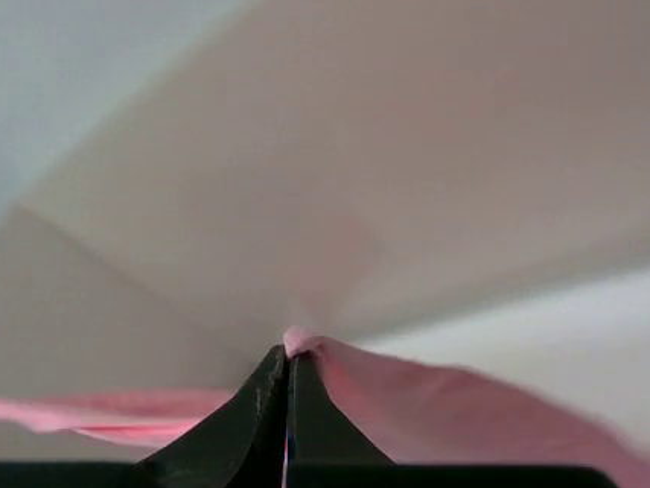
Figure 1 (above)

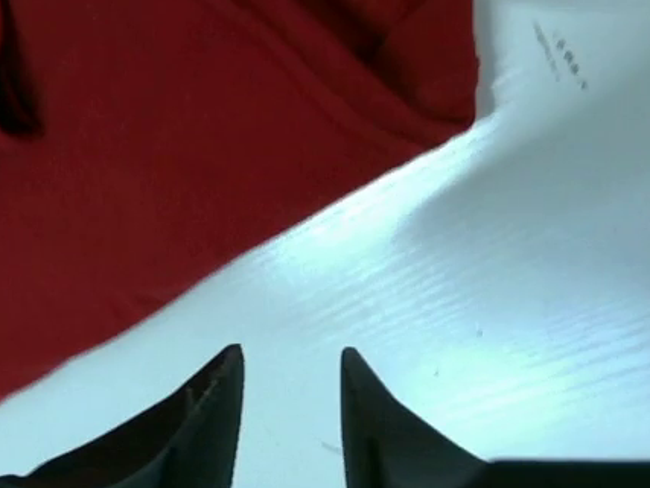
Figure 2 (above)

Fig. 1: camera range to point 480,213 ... 760 mm
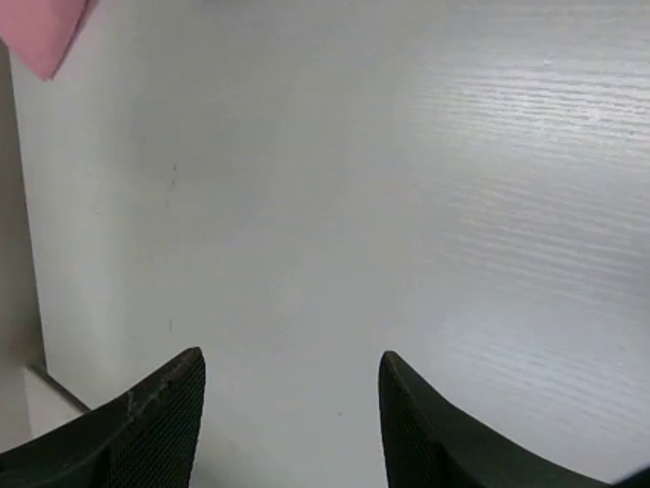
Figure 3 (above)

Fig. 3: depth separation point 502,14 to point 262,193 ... 132 mm
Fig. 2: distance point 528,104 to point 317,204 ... 70 mm
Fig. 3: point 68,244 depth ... 639 mm
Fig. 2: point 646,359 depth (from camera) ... 172 mm
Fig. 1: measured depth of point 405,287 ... 917 mm
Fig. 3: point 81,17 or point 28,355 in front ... Point 81,17
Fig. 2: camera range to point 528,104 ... 163 mm
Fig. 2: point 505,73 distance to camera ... 163 mm
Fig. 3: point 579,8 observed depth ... 250 mm
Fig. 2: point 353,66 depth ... 171 mm
